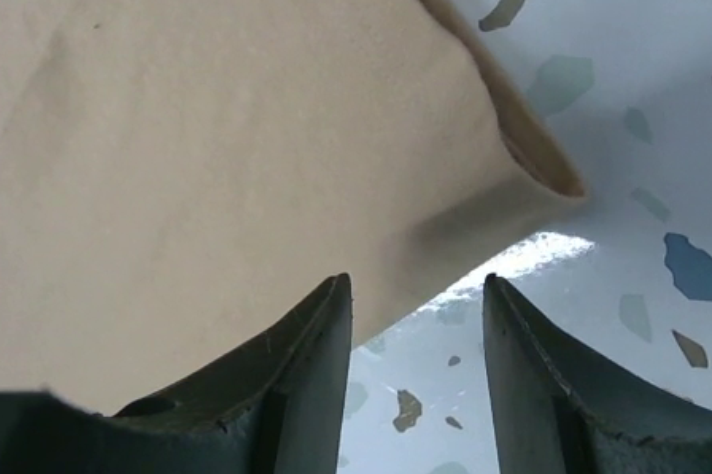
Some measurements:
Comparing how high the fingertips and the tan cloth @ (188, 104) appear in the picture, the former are lower.
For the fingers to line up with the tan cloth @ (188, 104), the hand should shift 0.072 m to the left.
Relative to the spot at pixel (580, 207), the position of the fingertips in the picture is lower.
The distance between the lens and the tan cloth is 0.197 m.
